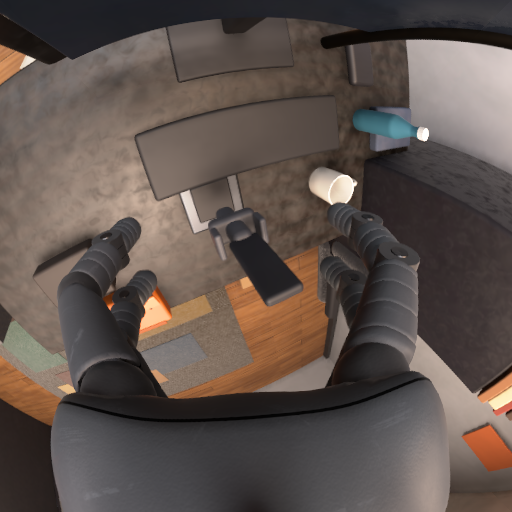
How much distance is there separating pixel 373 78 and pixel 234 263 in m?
0.690

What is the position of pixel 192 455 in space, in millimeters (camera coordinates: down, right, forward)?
(26, -8, 22)

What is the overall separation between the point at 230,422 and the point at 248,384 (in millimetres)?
3285

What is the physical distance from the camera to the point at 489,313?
366 millimetres

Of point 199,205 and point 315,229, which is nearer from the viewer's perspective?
point 199,205

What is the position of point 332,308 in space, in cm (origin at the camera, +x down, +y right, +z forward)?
(25.8, 37.6, 109.3)

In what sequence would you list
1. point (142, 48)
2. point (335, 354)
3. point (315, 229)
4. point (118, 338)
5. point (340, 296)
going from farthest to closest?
point (335, 354) → point (315, 229) → point (142, 48) → point (340, 296) → point (118, 338)

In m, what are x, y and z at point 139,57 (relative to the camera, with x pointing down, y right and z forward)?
(-0.370, -0.217, 0.288)

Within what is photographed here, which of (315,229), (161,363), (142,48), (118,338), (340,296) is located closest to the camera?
(118,338)

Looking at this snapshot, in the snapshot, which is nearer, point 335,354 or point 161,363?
point 161,363

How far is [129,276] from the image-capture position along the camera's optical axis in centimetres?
53.1

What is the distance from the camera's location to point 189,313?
1.671 meters

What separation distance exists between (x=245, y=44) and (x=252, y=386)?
3.425 meters

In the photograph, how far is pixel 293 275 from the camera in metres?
0.286

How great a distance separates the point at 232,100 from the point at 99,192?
33.5cm

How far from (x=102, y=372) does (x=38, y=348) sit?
2.216 m

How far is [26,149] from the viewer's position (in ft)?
0.888

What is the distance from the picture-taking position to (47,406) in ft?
5.239

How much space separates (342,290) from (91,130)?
0.490 metres

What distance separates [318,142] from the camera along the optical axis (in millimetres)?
521

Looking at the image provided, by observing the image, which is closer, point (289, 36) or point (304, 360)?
point (289, 36)

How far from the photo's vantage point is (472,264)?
398mm

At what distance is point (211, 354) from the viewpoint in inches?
81.95
